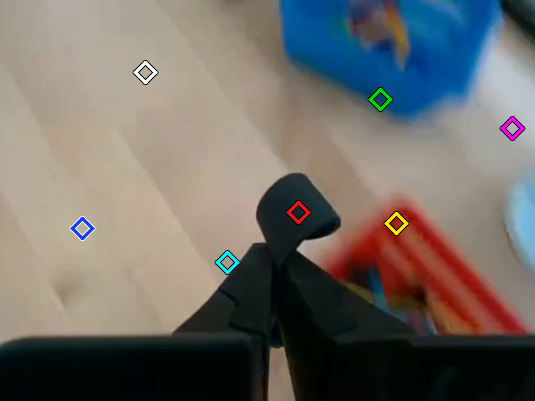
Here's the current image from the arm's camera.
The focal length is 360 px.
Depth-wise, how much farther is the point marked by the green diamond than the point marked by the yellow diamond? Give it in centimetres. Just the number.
7.3
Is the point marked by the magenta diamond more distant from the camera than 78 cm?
no
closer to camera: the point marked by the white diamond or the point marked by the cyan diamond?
point marked by the cyan diamond
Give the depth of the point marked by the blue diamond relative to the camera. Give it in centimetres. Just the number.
25.0
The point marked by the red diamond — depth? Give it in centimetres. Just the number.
9.3
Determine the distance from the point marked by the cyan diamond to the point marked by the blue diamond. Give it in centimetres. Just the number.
10.6
